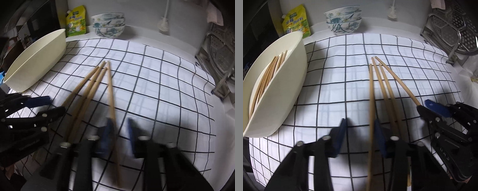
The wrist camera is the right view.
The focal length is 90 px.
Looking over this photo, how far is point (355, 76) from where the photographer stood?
163mm

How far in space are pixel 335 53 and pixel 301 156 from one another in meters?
0.21

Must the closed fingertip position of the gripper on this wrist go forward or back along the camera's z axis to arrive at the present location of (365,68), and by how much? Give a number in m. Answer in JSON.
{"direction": "forward", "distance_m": 0.041}

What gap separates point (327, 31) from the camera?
275mm

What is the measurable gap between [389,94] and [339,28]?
0.759 feet

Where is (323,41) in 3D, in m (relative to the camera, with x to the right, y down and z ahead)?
(-0.105, -0.162, 0.201)

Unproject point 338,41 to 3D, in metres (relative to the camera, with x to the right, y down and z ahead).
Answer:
(-0.057, -0.151, 0.199)

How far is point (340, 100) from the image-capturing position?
5.57 inches

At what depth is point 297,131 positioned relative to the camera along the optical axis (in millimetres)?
116

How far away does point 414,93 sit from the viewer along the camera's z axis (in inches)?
5.89

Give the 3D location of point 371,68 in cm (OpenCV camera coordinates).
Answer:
(2.3, -6.0, 17.1)

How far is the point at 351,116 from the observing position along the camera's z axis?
0.429ft

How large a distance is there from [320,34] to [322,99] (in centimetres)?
30.4

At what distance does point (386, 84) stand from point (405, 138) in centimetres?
9.5

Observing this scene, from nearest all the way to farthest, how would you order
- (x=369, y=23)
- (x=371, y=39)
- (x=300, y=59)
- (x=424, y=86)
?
(x=300, y=59) → (x=424, y=86) → (x=371, y=39) → (x=369, y=23)

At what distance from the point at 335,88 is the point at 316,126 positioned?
70 millimetres

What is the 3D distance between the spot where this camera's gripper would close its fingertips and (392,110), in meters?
0.05

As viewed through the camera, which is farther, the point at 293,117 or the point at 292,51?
the point at 293,117

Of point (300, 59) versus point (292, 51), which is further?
point (300, 59)

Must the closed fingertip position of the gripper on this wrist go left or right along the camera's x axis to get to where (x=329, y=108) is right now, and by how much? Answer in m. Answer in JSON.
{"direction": "left", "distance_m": 0.049}

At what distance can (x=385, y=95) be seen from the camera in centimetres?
14.4

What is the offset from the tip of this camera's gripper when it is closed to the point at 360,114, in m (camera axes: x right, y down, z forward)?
(0.001, -0.010, 0.001)

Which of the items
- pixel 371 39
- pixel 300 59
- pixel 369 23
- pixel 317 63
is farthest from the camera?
pixel 369 23

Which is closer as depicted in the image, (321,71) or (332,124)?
(332,124)

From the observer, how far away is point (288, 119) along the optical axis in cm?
12.2

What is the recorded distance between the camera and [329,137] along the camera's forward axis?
0.08m

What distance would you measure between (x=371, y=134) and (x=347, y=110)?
1.99 inches
